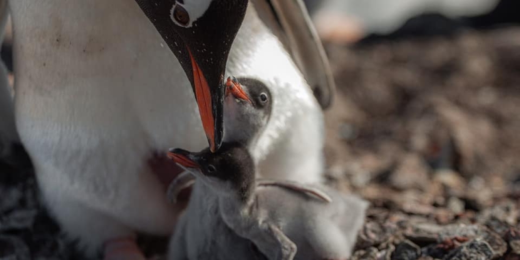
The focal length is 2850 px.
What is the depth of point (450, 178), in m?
2.497
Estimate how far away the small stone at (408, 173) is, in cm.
244.8
